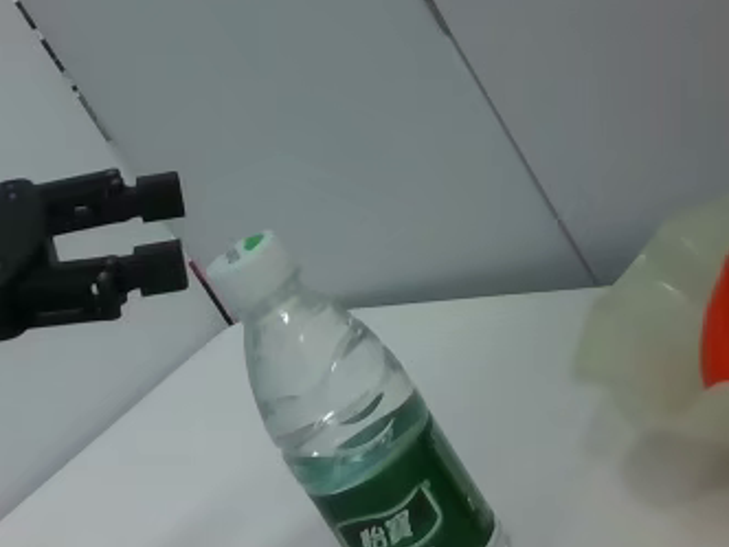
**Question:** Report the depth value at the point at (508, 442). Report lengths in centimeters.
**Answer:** 67.1 cm

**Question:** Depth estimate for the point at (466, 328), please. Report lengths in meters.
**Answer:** 0.824 m

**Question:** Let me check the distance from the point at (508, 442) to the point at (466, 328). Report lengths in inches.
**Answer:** 6.3 in

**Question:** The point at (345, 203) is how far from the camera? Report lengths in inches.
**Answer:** 36.3 in

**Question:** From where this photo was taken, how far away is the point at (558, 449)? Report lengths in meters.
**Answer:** 0.640 m

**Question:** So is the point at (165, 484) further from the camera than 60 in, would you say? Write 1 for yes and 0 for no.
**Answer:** 0

